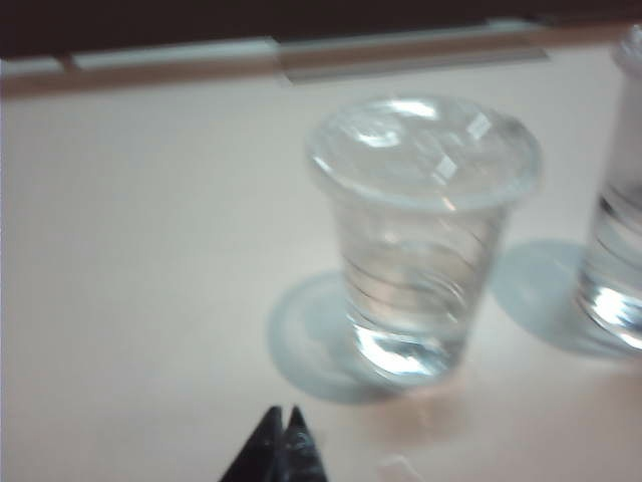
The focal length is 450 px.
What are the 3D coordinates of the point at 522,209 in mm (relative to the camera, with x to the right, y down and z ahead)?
(156, -26, 370)

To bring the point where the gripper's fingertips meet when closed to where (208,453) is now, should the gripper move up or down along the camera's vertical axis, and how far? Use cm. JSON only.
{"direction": "down", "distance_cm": 6.4}

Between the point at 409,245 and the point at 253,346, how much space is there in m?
0.134

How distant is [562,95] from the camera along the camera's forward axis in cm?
55.2

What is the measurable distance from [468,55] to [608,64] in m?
0.188

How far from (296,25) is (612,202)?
0.598m

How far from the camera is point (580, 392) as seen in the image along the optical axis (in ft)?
0.784

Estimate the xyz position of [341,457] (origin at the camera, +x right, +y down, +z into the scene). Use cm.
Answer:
(0.6, 10.2, 21.7)

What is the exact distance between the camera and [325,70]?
2.140ft

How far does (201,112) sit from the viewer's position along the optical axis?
54.9 cm

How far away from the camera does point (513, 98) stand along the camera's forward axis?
55.0 cm

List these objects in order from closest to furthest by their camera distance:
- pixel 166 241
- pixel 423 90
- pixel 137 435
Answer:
pixel 137 435 → pixel 166 241 → pixel 423 90

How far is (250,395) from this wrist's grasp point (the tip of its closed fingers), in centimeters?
15.9

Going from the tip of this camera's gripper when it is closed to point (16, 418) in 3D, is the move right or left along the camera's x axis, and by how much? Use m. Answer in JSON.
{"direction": "left", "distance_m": 0.155}

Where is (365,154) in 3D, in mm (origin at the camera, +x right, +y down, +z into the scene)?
(15, -37, 190)

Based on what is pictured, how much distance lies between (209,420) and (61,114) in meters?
0.485

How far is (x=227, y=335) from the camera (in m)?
0.277

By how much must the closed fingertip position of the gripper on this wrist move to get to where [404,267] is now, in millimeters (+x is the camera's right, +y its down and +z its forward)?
(41, -27, 94)

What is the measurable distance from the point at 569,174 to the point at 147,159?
15.84 inches

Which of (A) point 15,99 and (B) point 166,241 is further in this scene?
(A) point 15,99

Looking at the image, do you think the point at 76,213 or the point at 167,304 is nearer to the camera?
the point at 167,304

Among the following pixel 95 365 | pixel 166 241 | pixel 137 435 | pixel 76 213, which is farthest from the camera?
pixel 76 213

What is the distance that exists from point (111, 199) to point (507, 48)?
612mm

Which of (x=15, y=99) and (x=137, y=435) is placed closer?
(x=137, y=435)

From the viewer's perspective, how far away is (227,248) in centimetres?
34.4

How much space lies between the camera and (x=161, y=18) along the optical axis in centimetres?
66.6

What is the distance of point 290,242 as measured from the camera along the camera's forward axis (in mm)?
347
